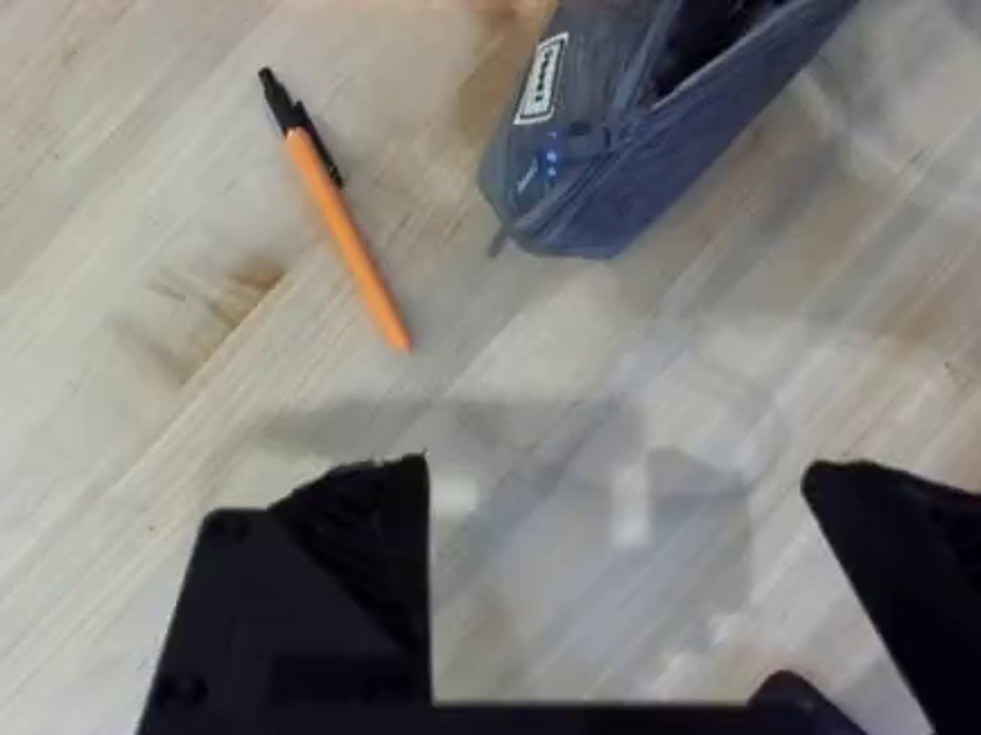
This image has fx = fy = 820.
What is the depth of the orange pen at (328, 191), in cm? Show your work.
Real size ≈ 14.7 cm
Edge pixels: (265, 67), (408, 350)
Size in pixels = √((408 - 265)² + (350 - 67)²) = 317 px
Distance from the camera = focal length · real size / size in pixels = 820 · 14.7 / 317 = 38.0 cm
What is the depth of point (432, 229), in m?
0.384
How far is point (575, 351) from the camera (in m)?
0.382
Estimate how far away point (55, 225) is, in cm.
38.1
